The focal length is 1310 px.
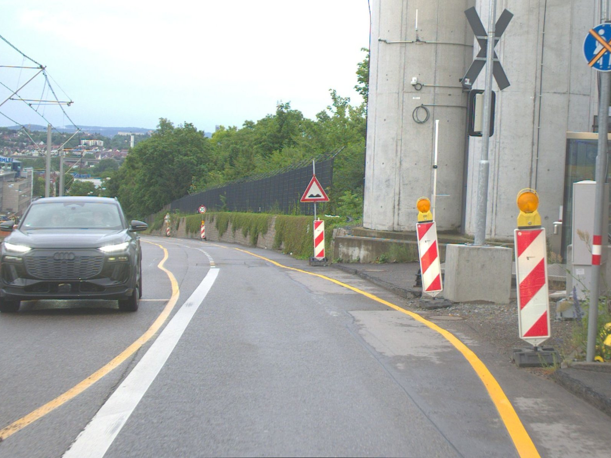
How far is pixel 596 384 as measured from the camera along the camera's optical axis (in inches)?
409

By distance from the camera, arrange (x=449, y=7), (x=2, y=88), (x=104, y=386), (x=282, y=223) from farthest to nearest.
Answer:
1. (x=282, y=223)
2. (x=2, y=88)
3. (x=449, y=7)
4. (x=104, y=386)

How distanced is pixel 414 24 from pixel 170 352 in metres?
23.7

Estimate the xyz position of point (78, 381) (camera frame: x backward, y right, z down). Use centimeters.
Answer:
(-1114, -193, 129)

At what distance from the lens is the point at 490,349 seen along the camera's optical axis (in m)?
14.0

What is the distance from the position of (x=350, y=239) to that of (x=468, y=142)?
4204 millimetres

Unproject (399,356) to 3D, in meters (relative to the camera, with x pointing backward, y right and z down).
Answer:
(-13.14, 0.94, 1.27)

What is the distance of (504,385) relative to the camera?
36.6 ft

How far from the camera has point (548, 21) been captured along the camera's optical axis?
32439 millimetres

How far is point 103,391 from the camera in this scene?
10.6 metres

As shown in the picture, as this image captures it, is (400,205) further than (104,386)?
Yes

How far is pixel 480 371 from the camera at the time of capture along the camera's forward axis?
1210 centimetres

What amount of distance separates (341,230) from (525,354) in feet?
93.8

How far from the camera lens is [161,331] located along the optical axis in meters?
15.5

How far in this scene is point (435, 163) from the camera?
116 feet

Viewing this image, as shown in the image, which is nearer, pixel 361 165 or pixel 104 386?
pixel 104 386

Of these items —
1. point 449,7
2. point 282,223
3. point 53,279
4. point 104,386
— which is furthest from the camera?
point 282,223

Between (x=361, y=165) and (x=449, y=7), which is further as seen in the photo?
(x=361, y=165)

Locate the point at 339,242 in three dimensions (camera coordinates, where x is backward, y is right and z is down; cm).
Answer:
(-4097, 107, 43)

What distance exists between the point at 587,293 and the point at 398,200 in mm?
18762

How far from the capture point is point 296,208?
6073cm

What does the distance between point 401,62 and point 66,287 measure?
19389mm

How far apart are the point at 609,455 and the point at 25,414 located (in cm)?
416
